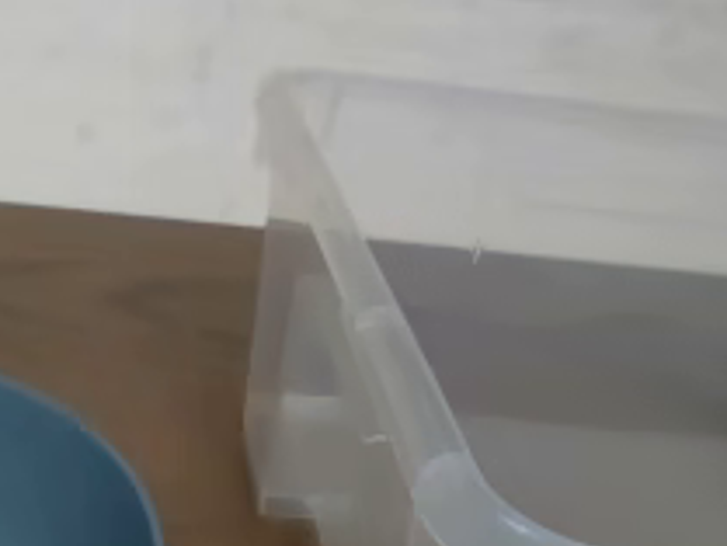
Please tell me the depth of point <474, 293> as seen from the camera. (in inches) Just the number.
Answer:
18.2
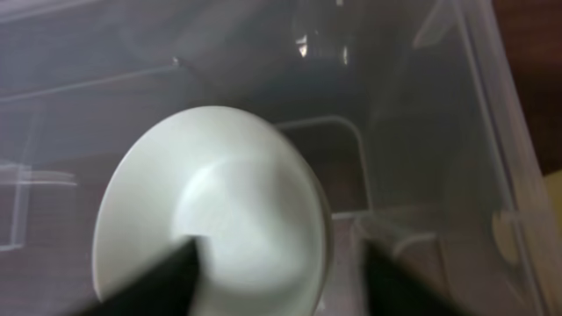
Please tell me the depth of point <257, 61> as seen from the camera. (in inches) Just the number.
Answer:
9.1
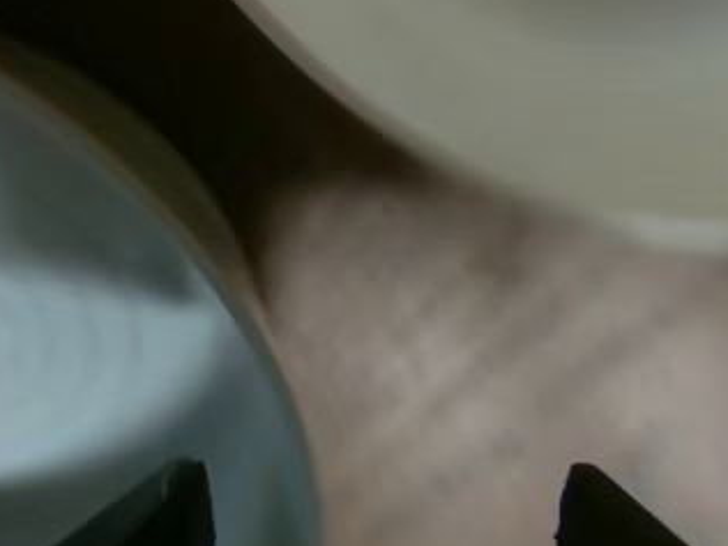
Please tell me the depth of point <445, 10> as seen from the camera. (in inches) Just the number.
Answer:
4.1
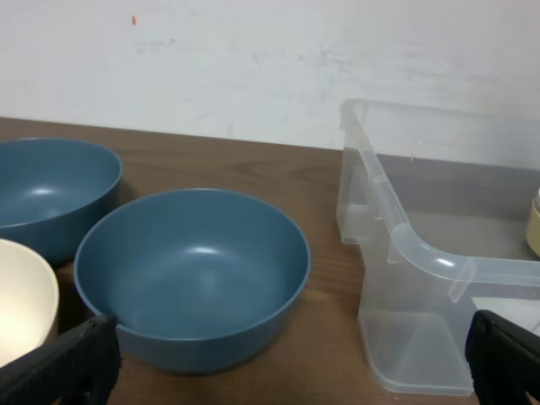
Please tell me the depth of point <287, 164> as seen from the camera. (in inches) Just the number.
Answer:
21.7
